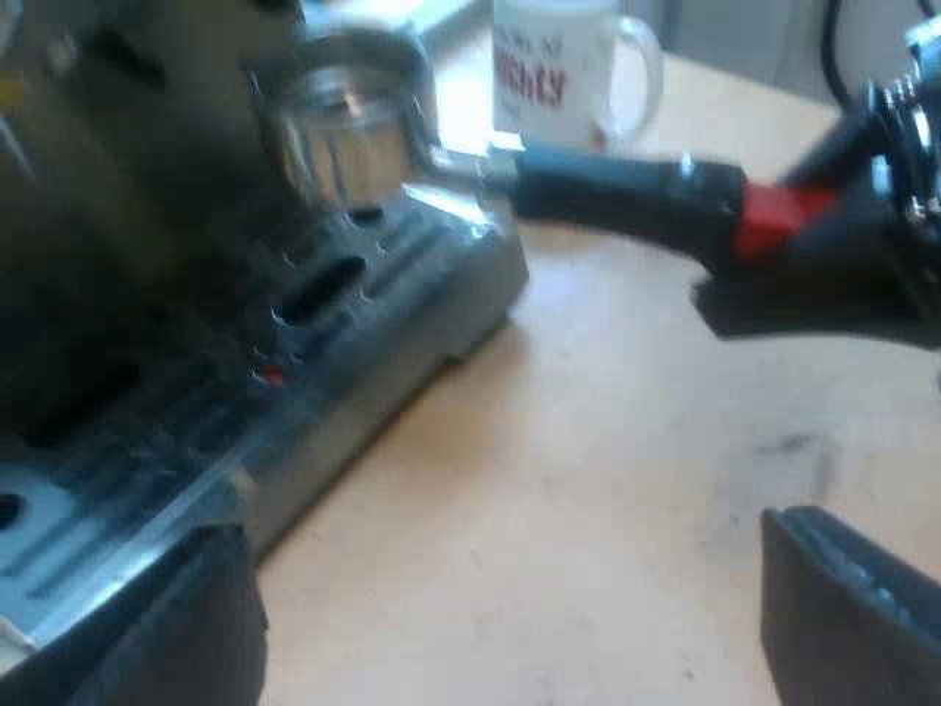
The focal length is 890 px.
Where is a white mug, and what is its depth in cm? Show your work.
Location: (553, 44)
Edge pixels: (494, 74), (662, 74)
Size in the image = 662 − 494 = 168 px
Real size ≈ 10.7 cm
Distance from the camera = focal length × real size ÷ size in the image = 890 × 10.7 ÷ 168 = 56.7 cm
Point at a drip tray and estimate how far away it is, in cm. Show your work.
Location: (240, 397)
Edge pixels: (148, 316), (313, 498)
Size in the image = √((313 − 148)² + (498 − 316)²) = 246 px
Real size ≈ 11.4 cm
Distance from the camera = focal length × real size ÷ size in the image = 890 × 11.4 ÷ 246 = 41.2 cm
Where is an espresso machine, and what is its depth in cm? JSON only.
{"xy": [213, 337], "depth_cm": 40.1}
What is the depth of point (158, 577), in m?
0.099
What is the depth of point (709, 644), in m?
0.362
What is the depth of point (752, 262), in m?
0.273
